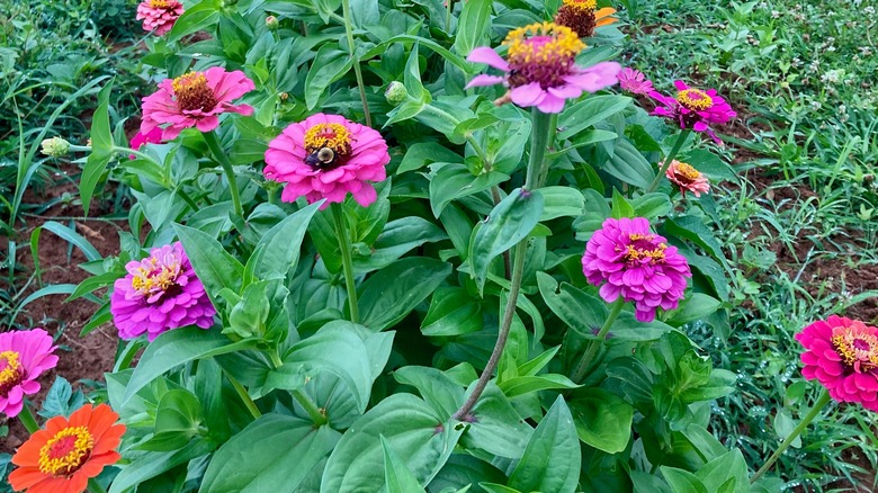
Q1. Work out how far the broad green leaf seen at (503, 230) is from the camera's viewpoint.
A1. The depth is 40.3 cm.

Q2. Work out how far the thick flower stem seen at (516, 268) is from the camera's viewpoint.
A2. The depth is 42.7 cm.

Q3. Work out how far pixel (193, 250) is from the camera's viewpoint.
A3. The depth is 45.0 cm.

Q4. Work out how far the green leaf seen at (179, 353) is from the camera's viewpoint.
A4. The depth is 41.8 cm.

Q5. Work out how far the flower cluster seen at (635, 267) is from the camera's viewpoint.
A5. The depth is 47.9 cm.

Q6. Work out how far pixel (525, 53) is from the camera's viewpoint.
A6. The depth is 35.8 cm.

